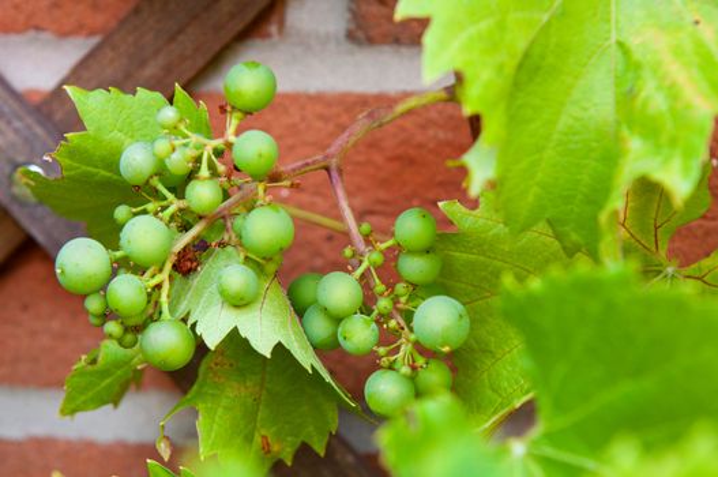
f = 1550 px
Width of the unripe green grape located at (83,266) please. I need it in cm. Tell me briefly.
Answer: Around 1 cm across.
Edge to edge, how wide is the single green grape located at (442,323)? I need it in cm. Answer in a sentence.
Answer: I'd say 1 cm.
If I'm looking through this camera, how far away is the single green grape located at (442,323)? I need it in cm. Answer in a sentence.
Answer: Its depth is about 30 cm.
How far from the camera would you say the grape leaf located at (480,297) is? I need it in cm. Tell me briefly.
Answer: Approximately 33 cm.
